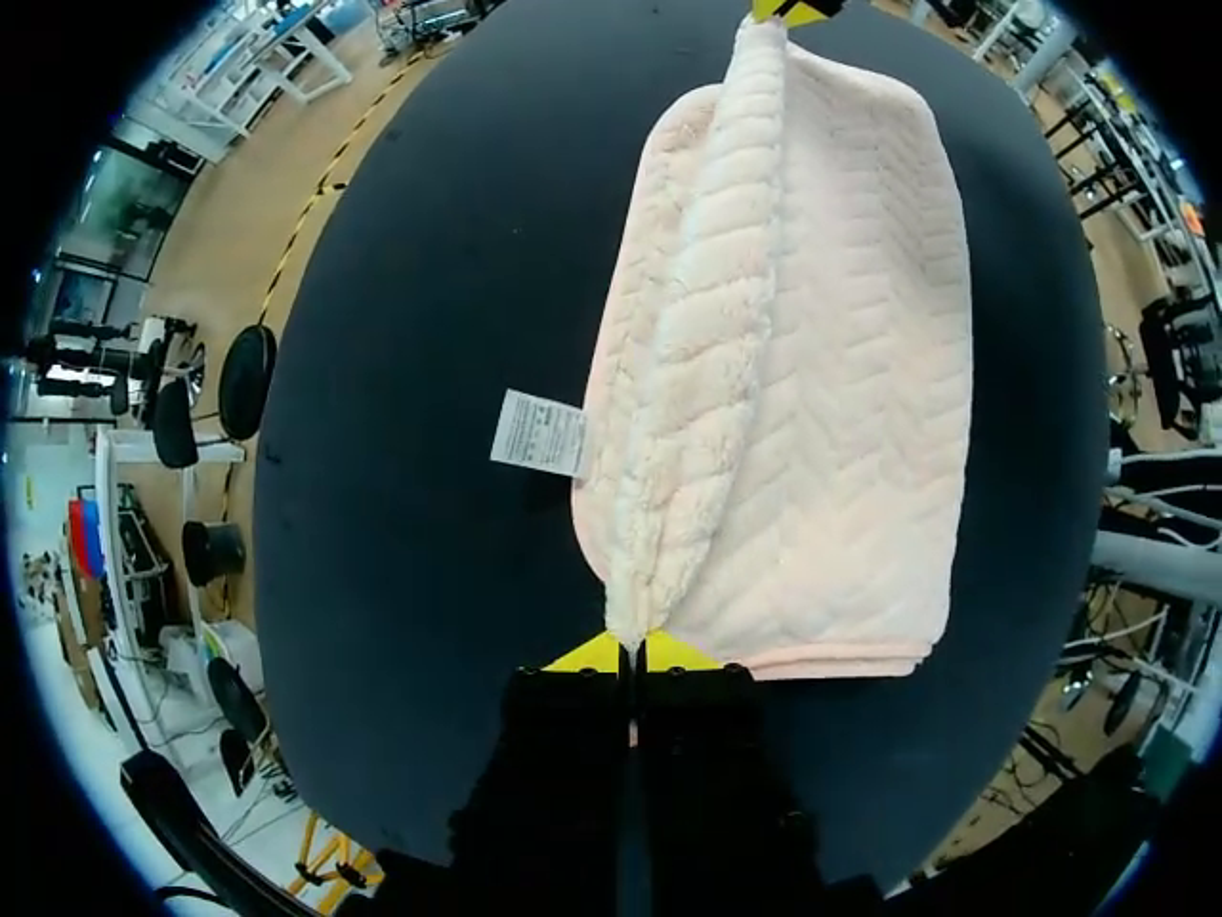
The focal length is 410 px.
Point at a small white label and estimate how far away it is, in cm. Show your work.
Position in the image: (539, 432)
Edges: (497, 424), (580, 445)
Apparent size = sqrt((580 - 497)^2 + (445 - 424)^2) = 86 px
Actual size: about 3.8 cm
Distance from the camera = focal length * actual size / apparent size = 410 * 3.8 / 86 = 18.1 cm
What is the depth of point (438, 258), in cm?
19.4
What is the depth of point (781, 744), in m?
0.184
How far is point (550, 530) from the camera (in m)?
0.191
